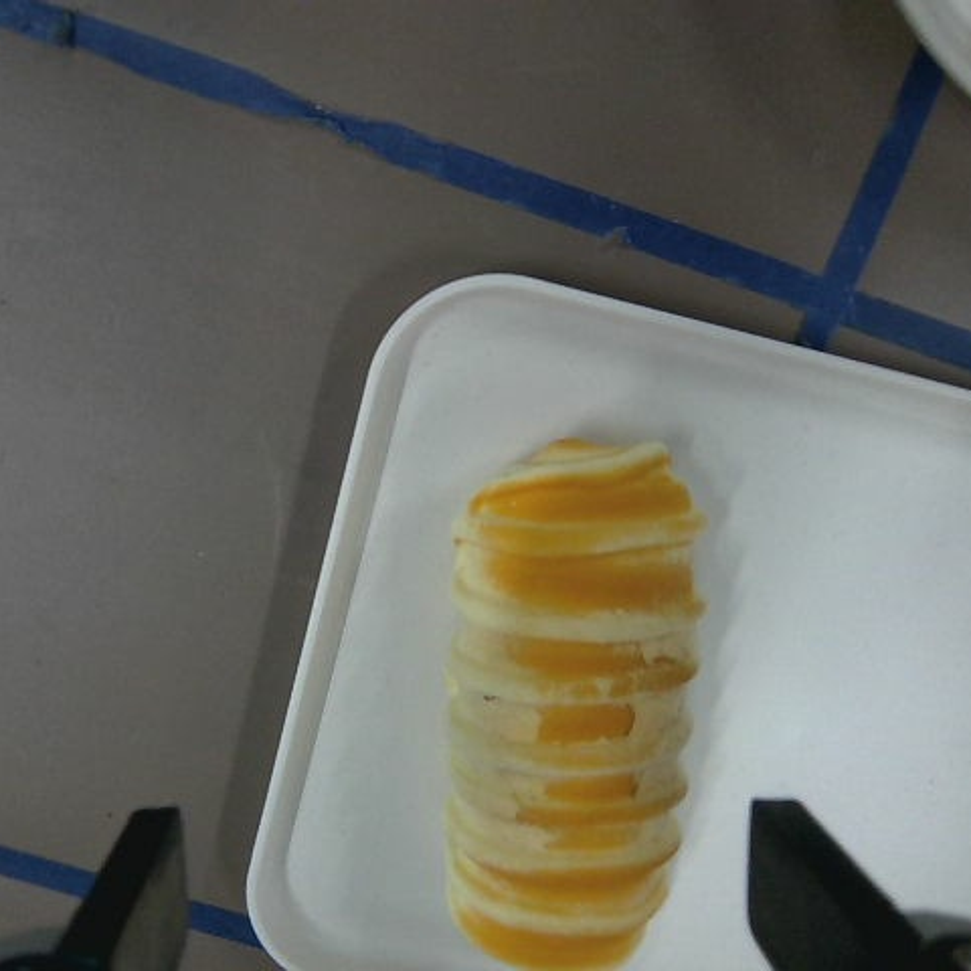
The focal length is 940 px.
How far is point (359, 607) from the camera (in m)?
0.27
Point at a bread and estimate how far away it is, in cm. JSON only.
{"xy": [573, 670], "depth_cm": 22.9}
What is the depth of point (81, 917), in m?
0.12
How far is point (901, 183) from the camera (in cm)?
24.6
